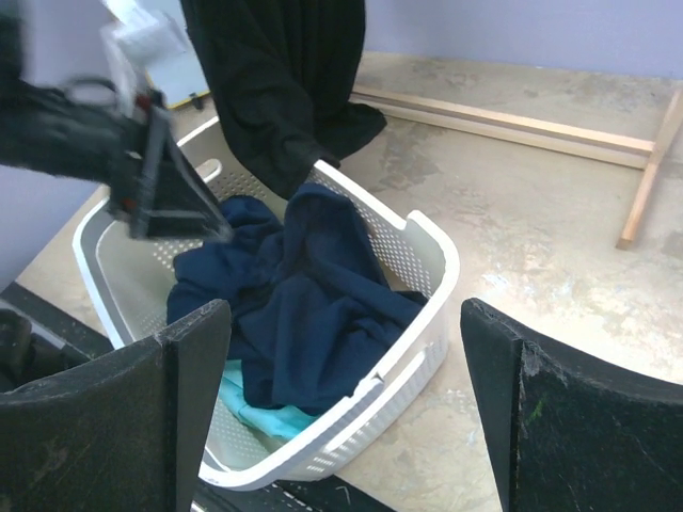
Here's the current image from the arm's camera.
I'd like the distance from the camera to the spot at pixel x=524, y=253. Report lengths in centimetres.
Around 52.9 centimetres.

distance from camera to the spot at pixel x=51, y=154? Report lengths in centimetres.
Around 29.3 centimetres.

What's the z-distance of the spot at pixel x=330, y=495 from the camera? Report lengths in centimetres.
Around 43.9 centimetres.

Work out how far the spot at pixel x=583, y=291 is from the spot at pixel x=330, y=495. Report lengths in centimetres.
Around 36.5 centimetres.

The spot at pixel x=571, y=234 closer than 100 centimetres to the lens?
Yep.

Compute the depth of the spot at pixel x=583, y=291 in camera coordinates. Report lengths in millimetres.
Around 486 millimetres.

